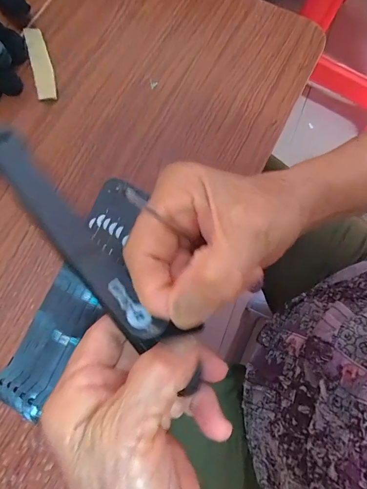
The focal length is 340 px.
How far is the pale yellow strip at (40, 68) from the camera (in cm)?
34.0
